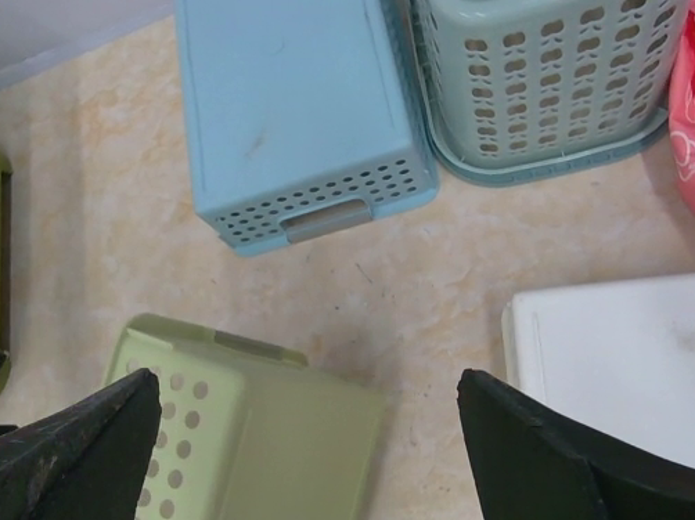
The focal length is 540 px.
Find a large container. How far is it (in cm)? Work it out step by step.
Location: (308, 145)
Edges: (186, 116), (417, 88)
Apparent size = √((417 - 186)² + (116 - 88)²) = 233 px
Actual size ≈ 20.3 cm
Depth = focal length · actual size / apparent size = 540 · 20.3 / 233 = 47.0 cm
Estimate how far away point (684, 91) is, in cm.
38.3
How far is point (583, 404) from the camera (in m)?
0.332
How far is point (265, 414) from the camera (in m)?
0.270
